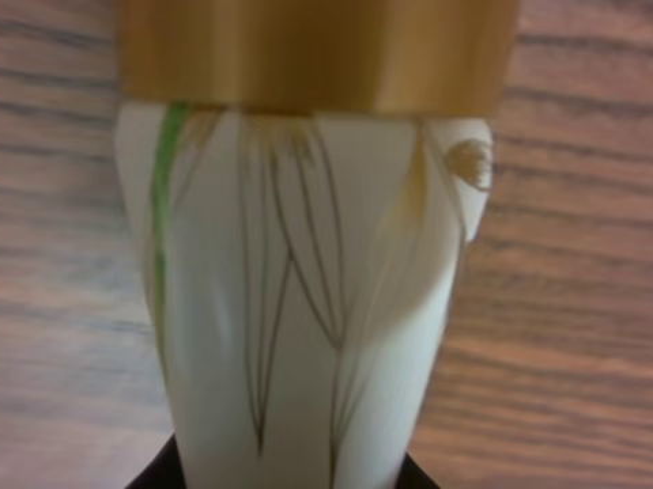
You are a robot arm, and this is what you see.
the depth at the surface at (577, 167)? I'd say 4.2in.
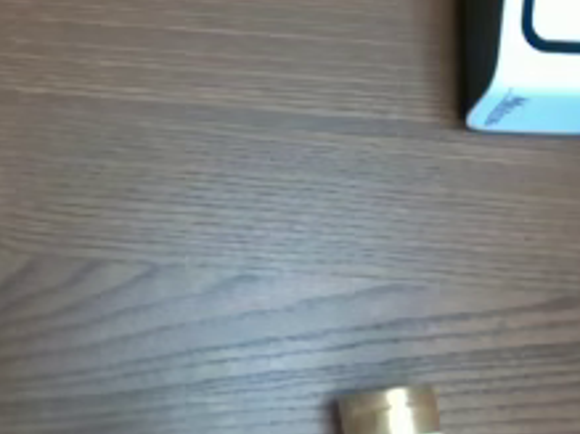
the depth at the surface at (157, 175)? I'd say 18.2in.
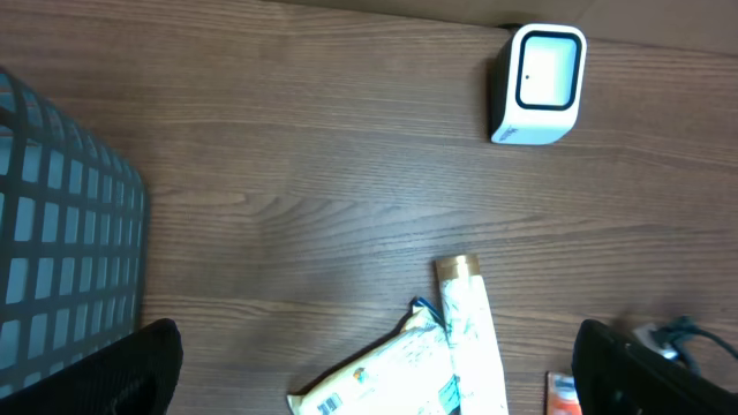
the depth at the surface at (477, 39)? I'd say 19.8in.
